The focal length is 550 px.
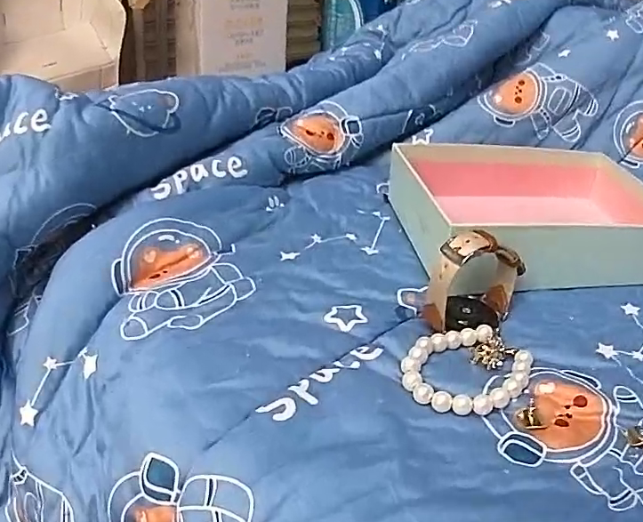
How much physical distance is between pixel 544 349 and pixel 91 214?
320 mm

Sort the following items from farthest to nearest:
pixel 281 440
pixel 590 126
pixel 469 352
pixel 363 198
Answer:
pixel 590 126, pixel 363 198, pixel 469 352, pixel 281 440

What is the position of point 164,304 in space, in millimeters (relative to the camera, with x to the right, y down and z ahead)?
(-88, 21, 295)

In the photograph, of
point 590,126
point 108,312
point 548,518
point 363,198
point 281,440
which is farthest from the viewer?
point 590,126

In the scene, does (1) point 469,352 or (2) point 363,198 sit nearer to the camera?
(1) point 469,352

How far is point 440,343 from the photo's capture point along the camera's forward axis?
0.274 meters

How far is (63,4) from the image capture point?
119.1 centimetres

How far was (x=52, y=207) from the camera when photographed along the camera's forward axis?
1.073 ft

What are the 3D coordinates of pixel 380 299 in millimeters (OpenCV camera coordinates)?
(35, 23, 320)

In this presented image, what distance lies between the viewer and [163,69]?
139.5 centimetres

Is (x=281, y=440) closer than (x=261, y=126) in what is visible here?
Yes

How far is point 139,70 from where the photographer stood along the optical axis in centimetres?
131.1

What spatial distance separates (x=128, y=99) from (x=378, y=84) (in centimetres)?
22.9

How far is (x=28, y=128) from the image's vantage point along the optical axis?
1.071 ft

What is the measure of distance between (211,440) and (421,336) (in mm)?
128

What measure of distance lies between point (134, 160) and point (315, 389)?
22.8 centimetres

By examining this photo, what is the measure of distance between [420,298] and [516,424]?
11.3 centimetres

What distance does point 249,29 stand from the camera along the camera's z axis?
2.211 feet

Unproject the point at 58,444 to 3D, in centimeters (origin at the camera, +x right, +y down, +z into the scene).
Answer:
(-14.6, 8.7, 25.8)

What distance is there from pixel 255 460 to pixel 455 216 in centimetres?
28.3

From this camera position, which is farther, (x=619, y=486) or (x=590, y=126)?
(x=590, y=126)

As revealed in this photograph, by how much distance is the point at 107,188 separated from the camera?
36.1 cm

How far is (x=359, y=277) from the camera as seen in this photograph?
334mm
